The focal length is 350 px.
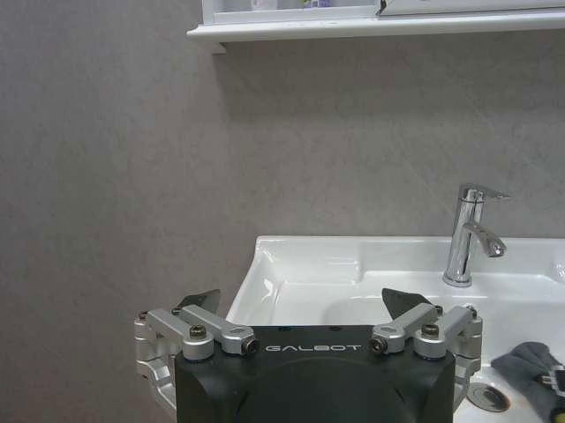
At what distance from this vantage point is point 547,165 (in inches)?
25.69

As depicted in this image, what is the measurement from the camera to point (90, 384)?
902 mm

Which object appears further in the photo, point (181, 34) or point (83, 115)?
point (83, 115)

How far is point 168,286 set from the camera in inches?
31.49

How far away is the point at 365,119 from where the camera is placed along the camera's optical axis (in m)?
0.659

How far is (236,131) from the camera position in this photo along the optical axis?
0.687 meters

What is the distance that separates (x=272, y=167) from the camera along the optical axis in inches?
27.58

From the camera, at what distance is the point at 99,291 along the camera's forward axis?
32.32 inches

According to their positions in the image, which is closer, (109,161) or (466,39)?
(466,39)

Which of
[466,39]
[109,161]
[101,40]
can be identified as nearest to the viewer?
[466,39]

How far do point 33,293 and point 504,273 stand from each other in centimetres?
106.2

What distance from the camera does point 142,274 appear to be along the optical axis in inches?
31.38

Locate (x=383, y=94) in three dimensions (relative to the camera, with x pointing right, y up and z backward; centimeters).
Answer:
(18.5, 22.7, -64.4)

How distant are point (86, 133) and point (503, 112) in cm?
81.8

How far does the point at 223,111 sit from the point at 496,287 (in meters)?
0.617

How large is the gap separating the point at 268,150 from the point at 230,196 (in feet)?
0.414

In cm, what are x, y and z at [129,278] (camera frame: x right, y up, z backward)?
(-35.8, -14.2, -80.3)

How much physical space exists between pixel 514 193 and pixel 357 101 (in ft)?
1.167

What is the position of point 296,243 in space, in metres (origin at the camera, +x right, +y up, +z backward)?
(0.025, -0.055, -0.712)

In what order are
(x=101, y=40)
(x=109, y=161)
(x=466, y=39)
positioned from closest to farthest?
1. (x=466, y=39)
2. (x=101, y=40)
3. (x=109, y=161)

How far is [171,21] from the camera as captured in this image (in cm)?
64.2

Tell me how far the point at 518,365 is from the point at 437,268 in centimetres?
20.7

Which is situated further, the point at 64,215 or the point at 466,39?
the point at 64,215
